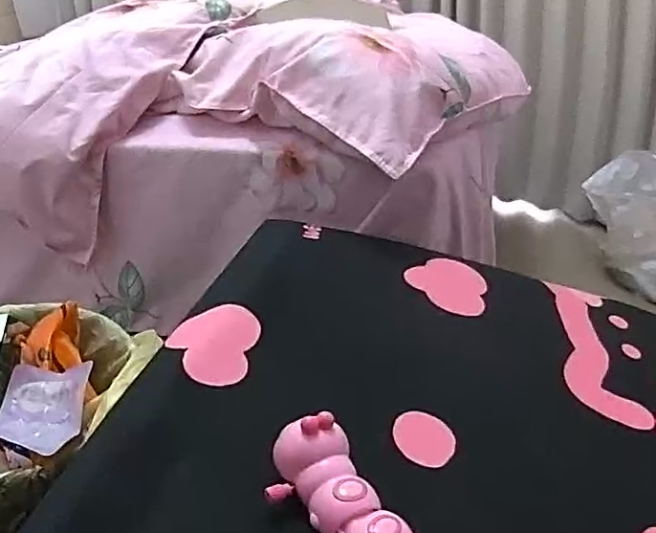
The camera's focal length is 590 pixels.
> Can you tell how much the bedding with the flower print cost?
No, I can't tell its price from the photo
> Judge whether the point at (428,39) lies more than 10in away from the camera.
yes
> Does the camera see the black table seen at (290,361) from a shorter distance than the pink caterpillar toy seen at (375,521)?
no
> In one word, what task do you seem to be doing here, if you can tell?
Unclear
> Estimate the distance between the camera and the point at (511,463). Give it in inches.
12.6in or so.
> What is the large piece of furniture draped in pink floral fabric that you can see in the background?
A bed
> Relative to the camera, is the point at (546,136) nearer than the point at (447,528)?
no
